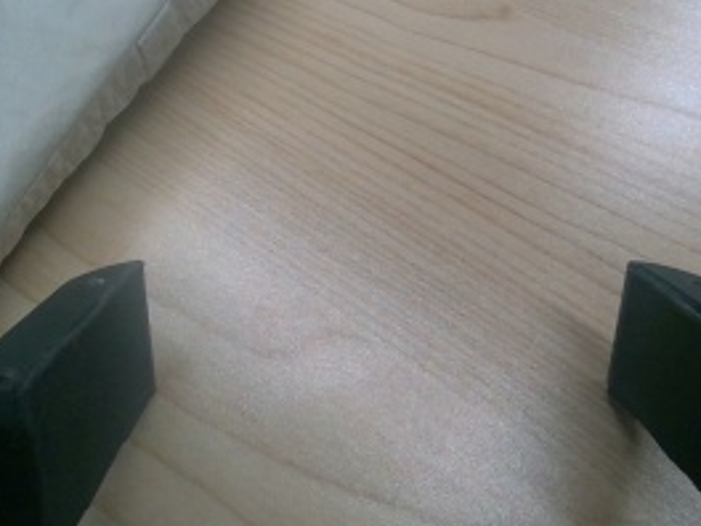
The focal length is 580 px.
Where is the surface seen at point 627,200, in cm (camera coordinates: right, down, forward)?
(5.8, -1.3, 12.2)

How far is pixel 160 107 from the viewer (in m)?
0.130

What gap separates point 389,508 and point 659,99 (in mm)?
111

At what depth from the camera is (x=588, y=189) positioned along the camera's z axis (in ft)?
0.402

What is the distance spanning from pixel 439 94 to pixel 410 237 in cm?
4.0

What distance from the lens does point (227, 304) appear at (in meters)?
0.108

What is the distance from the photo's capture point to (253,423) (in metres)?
0.098

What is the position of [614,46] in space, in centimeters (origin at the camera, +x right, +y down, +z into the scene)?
(6.5, -5.4, 14.3)

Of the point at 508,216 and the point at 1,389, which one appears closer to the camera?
the point at 1,389

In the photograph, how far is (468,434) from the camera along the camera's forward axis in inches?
3.86

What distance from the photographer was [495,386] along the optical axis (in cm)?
10.2

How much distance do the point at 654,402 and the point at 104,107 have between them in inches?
4.15

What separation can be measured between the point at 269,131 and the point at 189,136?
0.69 inches

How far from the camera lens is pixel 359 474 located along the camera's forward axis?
0.310 feet

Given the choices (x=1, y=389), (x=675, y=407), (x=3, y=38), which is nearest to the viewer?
(x=1, y=389)

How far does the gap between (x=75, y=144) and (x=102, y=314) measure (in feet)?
0.167

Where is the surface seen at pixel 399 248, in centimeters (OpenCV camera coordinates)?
(1.0, -0.3, 11.4)

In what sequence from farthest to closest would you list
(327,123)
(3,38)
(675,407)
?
(327,123), (3,38), (675,407)

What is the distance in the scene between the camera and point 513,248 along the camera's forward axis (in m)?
0.115

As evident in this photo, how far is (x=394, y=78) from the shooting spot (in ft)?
0.447

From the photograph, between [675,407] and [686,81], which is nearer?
[675,407]

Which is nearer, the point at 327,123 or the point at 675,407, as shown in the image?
the point at 675,407

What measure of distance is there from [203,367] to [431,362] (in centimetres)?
4.1
